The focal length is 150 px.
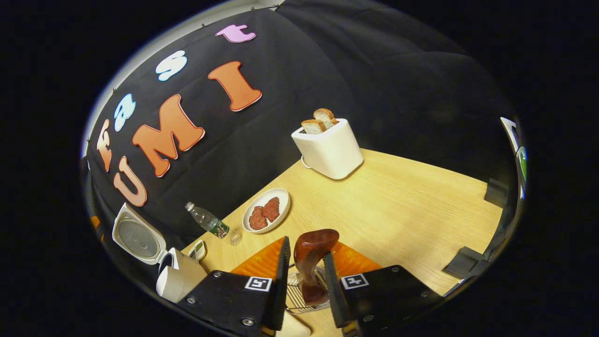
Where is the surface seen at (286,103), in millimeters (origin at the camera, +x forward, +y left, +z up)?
(661, 75, 379)

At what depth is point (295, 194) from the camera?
1.586ft

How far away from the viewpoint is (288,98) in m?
0.655

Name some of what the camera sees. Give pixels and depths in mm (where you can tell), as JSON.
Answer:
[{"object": "wire holder", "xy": [300, 295]}, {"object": "spoon", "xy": [313, 258], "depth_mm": 110}, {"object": "table", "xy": [397, 211], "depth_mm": 234}]

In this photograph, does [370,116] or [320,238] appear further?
[370,116]

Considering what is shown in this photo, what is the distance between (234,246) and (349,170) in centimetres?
46.3

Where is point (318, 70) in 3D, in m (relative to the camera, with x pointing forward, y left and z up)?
(0.649, -0.095, 0.637)

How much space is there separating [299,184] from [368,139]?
604mm

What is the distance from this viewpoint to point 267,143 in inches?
27.26

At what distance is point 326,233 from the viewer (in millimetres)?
112

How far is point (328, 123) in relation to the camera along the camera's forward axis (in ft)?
1.270

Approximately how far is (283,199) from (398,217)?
35.4 cm

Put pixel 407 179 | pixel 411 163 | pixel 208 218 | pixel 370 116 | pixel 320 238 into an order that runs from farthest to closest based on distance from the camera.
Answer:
pixel 370 116, pixel 208 218, pixel 411 163, pixel 407 179, pixel 320 238

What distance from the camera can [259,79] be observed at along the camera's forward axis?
0.569 meters

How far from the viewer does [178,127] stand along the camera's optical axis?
48.3 cm

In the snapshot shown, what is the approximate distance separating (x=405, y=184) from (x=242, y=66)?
833 mm

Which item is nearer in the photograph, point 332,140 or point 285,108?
point 332,140

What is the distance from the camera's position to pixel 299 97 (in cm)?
67.3
